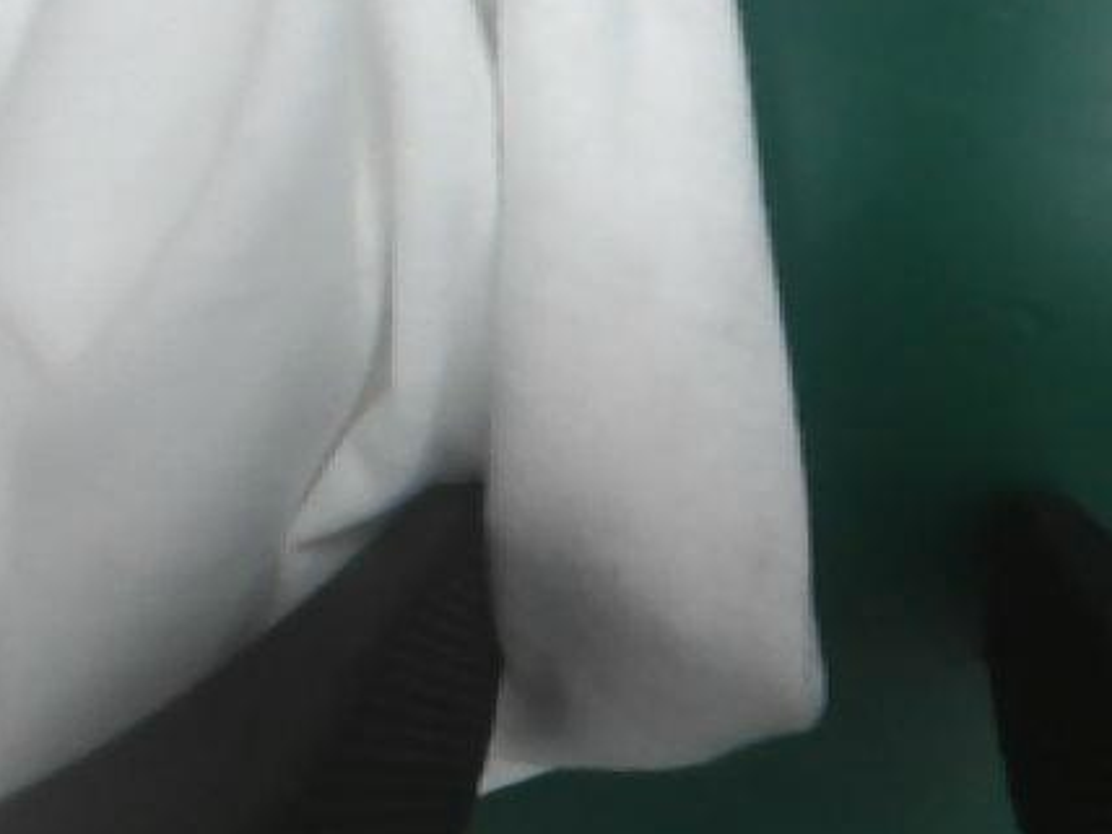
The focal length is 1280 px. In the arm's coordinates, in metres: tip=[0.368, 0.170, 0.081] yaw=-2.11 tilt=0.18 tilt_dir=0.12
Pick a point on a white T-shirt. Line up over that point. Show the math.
White T-shirt: at (331, 141)
Going straight down, the gripper lands at: (749, 581)
Offset right in the picture ≈ -0.034 m
Offset up in the picture ≈ 0.043 m
Picture right, in the arm's axes = (cos(yaw), sin(yaw)) = (cos(-2.11), sin(-2.11)) = (-0.513, -0.858)
Picture up, in the arm's axes = (-sin(yaw), cos(yaw)) = (0.858, -0.513)
Move = offset right × picture right + offset up × picture up = -0.034 × (-0.513, -0.858) + 0.043 × (0.858, -0.513) = (0.054, 0.007) m
Target = tip + move = (0.368, 0.170) + (0.054, 0.007) = (0.422, 0.177) m
Length of the move = √(0.054² + 0.007²) = 0.054 m
Lined up already (within 0.02 m)? 0.054 ≥ 0.02, so no
